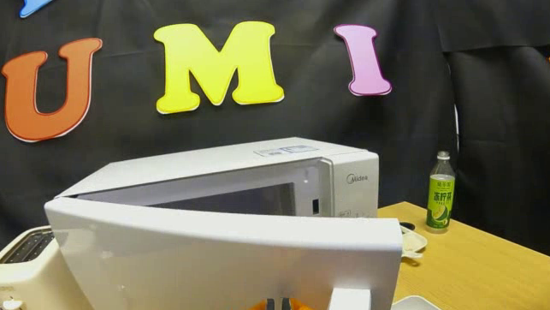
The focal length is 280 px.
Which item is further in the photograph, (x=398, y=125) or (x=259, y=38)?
(x=398, y=125)

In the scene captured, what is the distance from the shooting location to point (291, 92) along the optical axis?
0.761 m

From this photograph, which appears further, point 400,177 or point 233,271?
point 400,177

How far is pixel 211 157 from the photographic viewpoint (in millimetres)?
392

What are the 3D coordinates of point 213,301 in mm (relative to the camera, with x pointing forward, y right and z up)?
(151, -42, -107)

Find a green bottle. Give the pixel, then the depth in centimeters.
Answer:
(441, 193), 49.7 centimeters

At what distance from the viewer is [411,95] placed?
81.9cm

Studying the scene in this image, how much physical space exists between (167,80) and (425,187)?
0.864 m

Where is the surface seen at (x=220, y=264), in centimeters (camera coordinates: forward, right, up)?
(14.1, -3.2, -6.9)

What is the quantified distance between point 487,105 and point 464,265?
72.4cm

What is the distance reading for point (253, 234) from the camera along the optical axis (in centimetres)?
13.5

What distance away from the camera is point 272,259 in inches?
5.18

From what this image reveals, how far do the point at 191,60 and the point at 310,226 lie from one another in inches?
25.84

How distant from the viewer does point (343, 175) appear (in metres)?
0.317

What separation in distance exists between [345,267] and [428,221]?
522mm

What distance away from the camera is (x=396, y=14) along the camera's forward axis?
808mm

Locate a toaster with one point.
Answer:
[35,293]

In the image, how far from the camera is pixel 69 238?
0.183 meters

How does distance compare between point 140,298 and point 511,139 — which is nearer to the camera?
point 140,298
